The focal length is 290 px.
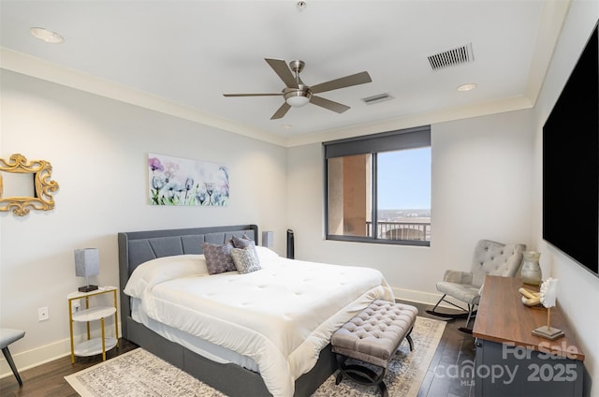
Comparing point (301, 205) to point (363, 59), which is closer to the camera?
point (363, 59)

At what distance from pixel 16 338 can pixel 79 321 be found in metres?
0.55

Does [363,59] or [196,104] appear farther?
[196,104]

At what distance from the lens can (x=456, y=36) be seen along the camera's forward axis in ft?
7.59

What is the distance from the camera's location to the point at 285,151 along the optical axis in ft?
18.8

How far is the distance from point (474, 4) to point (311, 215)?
12.9ft

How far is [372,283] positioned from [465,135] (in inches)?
97.8

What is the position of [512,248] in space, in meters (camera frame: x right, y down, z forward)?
(2.52, 0.59, 3.39)

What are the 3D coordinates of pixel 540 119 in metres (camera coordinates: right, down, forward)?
(2.52, -0.83, 3.01)

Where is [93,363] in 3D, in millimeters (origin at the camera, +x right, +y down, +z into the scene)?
(-1913, 1531, 2664)

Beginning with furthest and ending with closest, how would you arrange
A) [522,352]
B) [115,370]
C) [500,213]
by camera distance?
[500,213], [115,370], [522,352]

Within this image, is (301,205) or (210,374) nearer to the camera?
(210,374)

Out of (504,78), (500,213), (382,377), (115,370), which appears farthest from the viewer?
(500,213)

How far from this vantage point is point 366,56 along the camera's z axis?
2615mm

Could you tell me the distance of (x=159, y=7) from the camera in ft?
6.44

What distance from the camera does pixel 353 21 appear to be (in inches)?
83.0

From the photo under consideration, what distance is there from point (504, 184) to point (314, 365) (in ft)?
10.9

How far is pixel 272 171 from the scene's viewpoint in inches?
212

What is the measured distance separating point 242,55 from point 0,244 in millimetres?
2654

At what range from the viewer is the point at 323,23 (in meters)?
2.14

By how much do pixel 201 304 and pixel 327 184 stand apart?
138 inches

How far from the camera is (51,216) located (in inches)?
108

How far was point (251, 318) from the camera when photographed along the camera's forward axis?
79.4 inches
